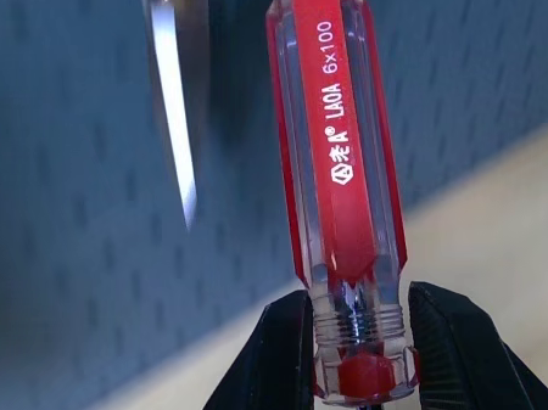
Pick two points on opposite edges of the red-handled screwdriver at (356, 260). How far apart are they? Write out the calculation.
Physical size ≈ 2.3 cm
Edges: (296, 269), (406, 254)
Size in the image = √((406 − 296)² + (269 − 254)²) = 111 px
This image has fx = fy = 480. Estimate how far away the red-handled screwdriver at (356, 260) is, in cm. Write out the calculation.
Distance = focal length × physical size / size in the image = 480 × 2.3 / 111 = 9.9 cm
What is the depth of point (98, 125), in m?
0.170
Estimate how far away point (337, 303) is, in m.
0.094
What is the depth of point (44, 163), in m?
0.170
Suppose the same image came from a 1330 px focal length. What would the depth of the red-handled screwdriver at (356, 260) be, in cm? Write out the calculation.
Distance = focal length × physical size / size in the image = 1330 × 2.3 / 111 = 27.6 cm
